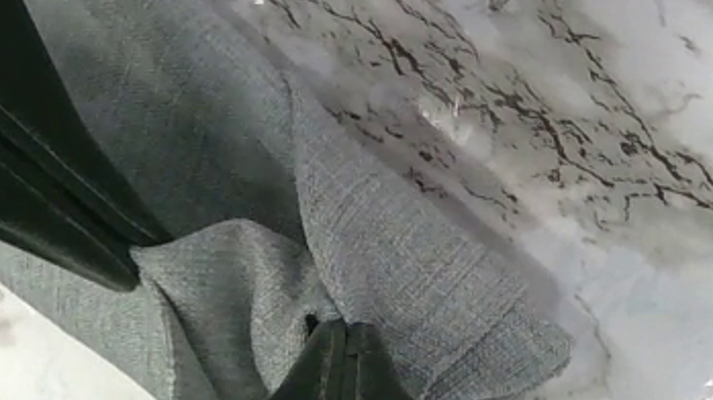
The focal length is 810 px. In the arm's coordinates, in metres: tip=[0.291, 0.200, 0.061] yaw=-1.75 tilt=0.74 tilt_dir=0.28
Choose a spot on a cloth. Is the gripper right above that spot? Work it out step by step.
Cloth: pixel (203, 309)
Going straight down, the gripper lands at: (377, 321)
Gap right in the image ≈ -0.033 m
Gap up in the image ≈ 0.002 m
Image right, in the arm's axes = (cos(yaw), sin(yaw)) = (cos(-1.75), sin(-1.75)) = (-0.178, -0.984)
Image up, in the arm's axes = (-sin(yaw), cos(yaw)) = (0.984, -0.178)
Move = gap right × image right + gap up × image up = -0.033 × (-0.178, -0.984) + 0.002 × (0.984, -0.178) = (0.008, 0.032) m
Target = tip + move = (0.291, 0.200) + (0.008, 0.032) = (0.299, 0.232) m
Distance to move = √(0.008² + 0.032²) = 0.033 m
Lined up (within 0.02 m)? 0.033 ≥ 0.02, so no
